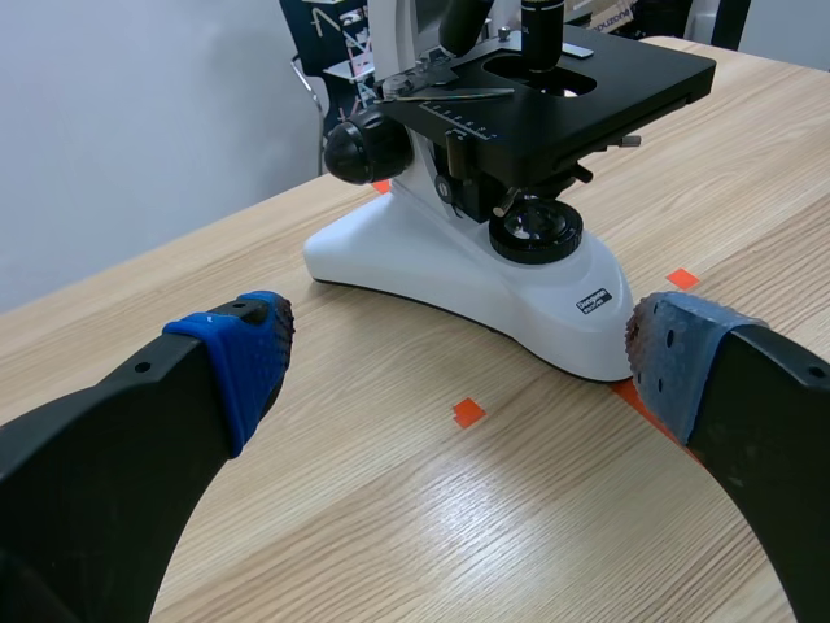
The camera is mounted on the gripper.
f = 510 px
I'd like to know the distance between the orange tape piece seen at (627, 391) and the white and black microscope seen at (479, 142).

204 millimetres

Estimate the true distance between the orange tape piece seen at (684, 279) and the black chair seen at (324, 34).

1154 millimetres

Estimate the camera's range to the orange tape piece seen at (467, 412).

356 millimetres

